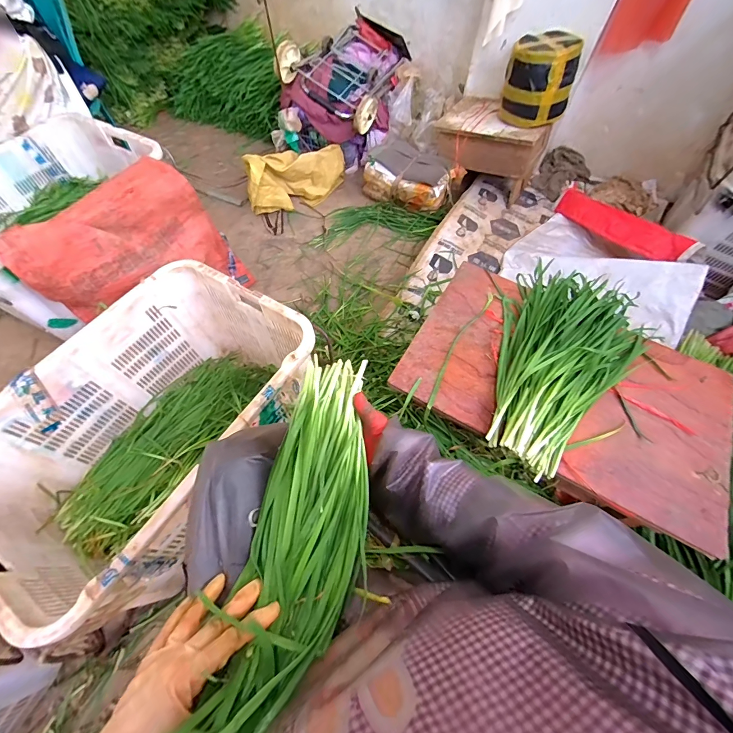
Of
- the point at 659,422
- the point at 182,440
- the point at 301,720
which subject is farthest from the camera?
the point at 182,440

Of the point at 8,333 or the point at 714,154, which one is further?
the point at 714,154

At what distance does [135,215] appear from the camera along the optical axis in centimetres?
106.2

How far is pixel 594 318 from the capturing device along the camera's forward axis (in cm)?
74.0

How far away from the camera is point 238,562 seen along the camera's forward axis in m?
0.41

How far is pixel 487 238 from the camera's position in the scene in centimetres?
146.9

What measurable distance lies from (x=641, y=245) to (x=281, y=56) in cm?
163.1

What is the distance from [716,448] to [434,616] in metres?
0.69

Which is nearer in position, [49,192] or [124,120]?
[49,192]

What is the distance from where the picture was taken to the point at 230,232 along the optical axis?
1525mm

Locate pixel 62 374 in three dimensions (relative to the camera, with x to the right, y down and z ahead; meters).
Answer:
(-0.676, 0.018, 0.766)

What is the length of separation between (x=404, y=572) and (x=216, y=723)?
0.24 meters

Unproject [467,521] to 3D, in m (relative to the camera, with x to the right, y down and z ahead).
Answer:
(0.116, 0.177, 0.394)

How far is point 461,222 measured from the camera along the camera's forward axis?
1444 millimetres

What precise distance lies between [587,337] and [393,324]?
2.018ft

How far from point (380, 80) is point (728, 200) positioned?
1.50 meters

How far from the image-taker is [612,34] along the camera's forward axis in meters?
1.34

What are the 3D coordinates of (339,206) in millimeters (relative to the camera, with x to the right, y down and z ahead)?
(-126, -759, 1632)

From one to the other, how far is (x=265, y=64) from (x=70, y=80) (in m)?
0.95

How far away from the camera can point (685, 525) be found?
1.830 feet

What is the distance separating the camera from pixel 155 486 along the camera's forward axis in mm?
839

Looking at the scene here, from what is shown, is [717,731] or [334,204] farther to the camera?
[334,204]

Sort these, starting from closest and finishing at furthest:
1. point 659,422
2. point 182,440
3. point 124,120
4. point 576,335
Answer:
1. point 659,422
2. point 576,335
3. point 182,440
4. point 124,120
